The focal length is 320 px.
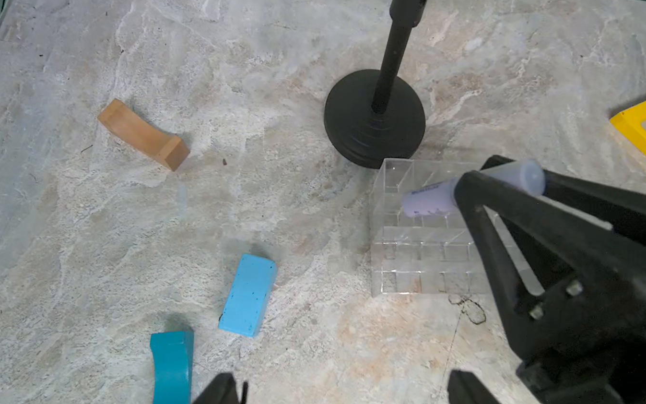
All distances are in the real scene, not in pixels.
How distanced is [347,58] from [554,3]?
1.087 ft

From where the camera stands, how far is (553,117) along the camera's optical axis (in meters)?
0.381

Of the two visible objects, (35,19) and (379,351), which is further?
(35,19)

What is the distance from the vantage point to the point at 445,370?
27.6 centimetres

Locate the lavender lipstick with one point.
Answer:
[430,202]

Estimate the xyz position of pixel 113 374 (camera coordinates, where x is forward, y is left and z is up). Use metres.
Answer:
(0.263, 0.163, -0.126)

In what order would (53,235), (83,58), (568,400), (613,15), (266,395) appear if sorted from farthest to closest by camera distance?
(613,15), (83,58), (53,235), (266,395), (568,400)

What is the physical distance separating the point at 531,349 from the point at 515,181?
2.62 inches

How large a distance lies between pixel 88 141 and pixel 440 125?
1.192 ft

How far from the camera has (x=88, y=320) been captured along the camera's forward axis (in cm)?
27.5

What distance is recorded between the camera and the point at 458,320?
0.291 m

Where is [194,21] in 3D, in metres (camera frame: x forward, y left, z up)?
(0.390, 0.148, 0.197)

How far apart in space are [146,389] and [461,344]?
0.869 feet

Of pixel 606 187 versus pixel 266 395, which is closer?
pixel 606 187

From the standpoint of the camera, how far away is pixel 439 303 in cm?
29.5

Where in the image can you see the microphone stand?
(370,119)

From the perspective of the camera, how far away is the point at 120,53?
0.367 metres

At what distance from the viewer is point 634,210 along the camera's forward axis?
0.398 feet

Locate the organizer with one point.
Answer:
(412, 252)

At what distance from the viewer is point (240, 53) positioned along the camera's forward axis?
0.379 m
